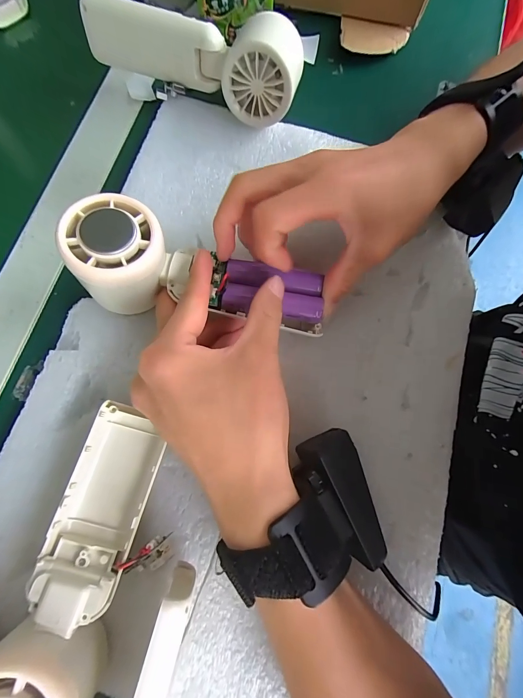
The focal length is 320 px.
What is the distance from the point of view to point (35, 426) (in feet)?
0.674

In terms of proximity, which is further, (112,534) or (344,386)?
(344,386)

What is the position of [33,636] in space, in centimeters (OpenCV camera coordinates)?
(-10.7, 13.5, 15.1)

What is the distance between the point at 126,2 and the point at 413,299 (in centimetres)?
29.7

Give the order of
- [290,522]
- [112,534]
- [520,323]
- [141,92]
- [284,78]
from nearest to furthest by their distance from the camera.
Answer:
[290,522]
[112,534]
[284,78]
[141,92]
[520,323]

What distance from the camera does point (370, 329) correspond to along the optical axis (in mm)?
233

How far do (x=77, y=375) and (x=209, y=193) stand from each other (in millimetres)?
166

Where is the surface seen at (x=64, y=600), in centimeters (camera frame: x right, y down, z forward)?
(-9.6, 12.2, 15.7)

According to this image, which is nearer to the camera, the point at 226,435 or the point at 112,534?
the point at 226,435

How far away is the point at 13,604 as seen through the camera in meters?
0.178

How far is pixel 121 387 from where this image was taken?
0.703 feet

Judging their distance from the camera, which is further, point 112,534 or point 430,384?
point 430,384

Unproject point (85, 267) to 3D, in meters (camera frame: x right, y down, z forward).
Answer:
(-0.095, -0.044, 0.174)

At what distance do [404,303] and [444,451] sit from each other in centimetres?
10.7

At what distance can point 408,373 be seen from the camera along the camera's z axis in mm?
224

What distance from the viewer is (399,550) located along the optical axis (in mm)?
201

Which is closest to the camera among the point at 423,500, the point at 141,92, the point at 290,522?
the point at 290,522

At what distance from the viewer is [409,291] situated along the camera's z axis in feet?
0.786

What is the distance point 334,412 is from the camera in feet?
0.720

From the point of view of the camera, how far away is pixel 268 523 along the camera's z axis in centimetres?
13.7

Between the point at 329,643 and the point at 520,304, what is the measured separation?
0.338 meters

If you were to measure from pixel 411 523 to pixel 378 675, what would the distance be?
0.086 metres

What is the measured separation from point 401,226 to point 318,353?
3.73 inches
